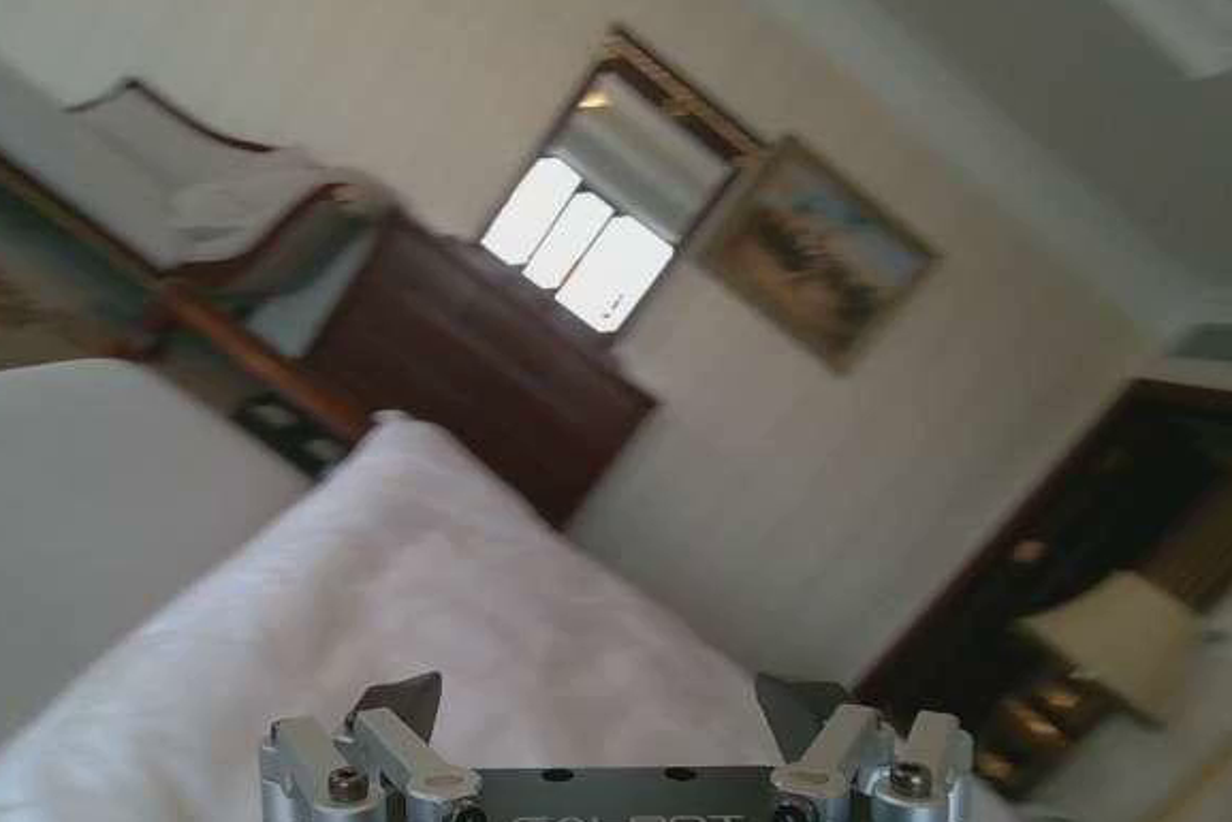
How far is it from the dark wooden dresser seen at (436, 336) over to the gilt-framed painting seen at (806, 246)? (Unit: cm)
149.9 cm
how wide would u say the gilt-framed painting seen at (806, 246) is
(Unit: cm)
75.2 cm
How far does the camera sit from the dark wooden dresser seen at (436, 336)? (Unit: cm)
292.3 cm
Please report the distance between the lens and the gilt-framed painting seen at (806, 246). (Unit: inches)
129.3 in
